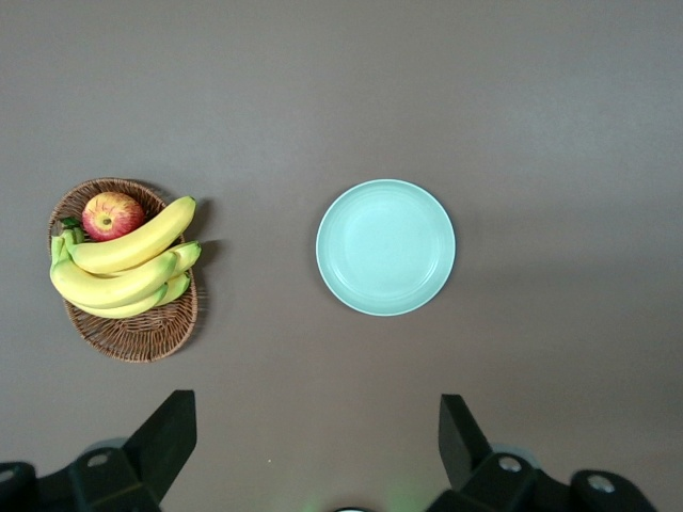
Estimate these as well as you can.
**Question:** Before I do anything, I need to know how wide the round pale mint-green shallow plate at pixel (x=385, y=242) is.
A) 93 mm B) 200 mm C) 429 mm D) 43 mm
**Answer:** B

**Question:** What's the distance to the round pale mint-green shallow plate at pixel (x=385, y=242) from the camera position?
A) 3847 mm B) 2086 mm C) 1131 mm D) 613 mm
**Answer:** D

